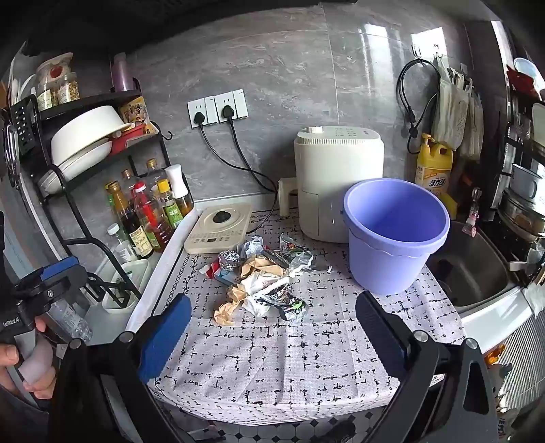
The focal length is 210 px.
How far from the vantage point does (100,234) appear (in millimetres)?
477

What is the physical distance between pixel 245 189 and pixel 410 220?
0.50 metres

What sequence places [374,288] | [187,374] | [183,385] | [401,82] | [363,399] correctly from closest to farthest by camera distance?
[363,399], [183,385], [187,374], [374,288], [401,82]

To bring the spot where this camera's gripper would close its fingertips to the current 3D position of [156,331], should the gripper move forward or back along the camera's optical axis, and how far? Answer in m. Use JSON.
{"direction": "back", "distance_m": 0.055}

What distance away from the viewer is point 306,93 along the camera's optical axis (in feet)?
1.60

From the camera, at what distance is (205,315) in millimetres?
384

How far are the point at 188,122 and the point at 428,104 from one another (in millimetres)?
778

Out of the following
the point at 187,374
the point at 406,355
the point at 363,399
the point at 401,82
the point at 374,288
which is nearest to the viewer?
the point at 406,355

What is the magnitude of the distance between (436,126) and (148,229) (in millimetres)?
937

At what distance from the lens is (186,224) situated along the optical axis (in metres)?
0.63

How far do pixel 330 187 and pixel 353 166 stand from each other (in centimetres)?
6.7

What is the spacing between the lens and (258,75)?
1.512ft

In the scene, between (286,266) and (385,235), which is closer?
(286,266)

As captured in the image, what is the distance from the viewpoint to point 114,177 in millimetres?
531

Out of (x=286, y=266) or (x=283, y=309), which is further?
(x=286, y=266)

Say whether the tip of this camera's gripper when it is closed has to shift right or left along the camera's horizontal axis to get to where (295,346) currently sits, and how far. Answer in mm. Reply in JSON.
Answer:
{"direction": "right", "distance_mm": 38}

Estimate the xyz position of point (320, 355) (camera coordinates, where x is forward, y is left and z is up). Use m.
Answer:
(0.292, -0.077, -0.196)

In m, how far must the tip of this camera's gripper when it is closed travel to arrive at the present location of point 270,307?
0.28

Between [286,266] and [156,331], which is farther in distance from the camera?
[286,266]

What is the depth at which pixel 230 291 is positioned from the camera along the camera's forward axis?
37.4 cm

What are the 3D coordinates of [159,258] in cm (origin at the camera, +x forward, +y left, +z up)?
(55.8, 33.8, -7.3)

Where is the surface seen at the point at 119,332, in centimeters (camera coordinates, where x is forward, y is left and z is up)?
(34.3, 34.8, -22.5)

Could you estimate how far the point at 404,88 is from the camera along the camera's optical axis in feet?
1.40

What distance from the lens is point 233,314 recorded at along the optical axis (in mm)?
383

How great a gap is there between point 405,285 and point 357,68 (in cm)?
57.6

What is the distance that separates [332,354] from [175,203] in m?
0.58

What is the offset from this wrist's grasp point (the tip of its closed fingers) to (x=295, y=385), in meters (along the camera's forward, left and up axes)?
(0.125, -0.033, -0.192)
